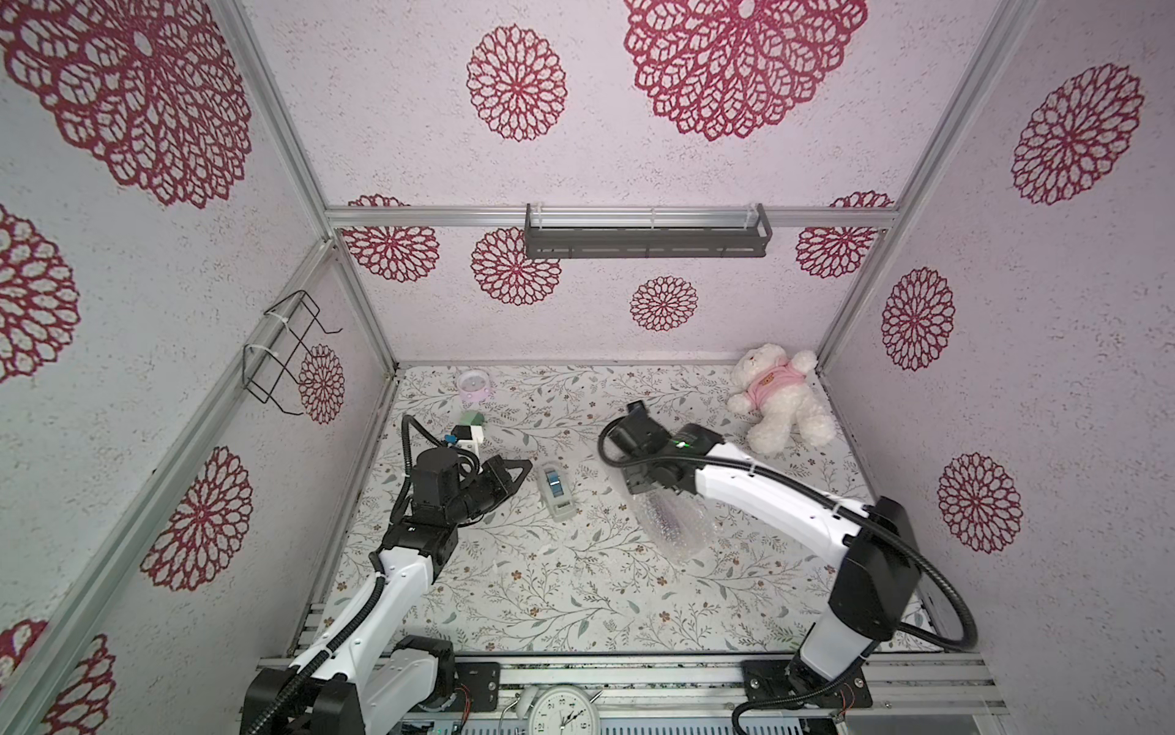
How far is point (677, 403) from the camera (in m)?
1.155
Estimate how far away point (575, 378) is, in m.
1.209
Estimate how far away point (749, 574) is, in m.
0.879
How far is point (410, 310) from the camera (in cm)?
113.9
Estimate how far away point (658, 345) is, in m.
1.249
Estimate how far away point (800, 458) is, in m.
1.051
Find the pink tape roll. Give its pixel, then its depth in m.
(476, 389), 1.151 m
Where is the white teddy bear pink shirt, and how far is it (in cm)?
(773, 386), 107.0 cm
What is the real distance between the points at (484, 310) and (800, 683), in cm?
98.6
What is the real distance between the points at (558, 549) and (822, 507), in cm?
55.6
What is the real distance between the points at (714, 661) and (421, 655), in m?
0.486
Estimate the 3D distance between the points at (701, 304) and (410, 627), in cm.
95.3
